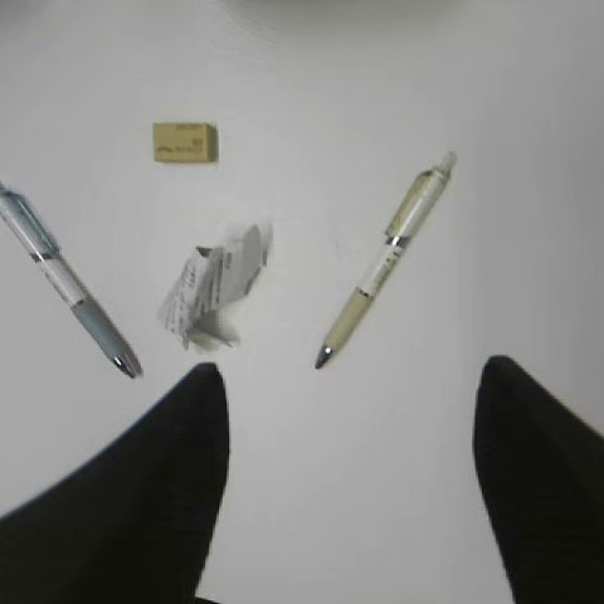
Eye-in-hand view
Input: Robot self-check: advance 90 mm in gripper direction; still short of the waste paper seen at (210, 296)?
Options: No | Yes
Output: Yes
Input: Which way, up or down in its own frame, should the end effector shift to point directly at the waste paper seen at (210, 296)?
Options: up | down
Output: down
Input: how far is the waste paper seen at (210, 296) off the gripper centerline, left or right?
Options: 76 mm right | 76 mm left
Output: 76 mm left
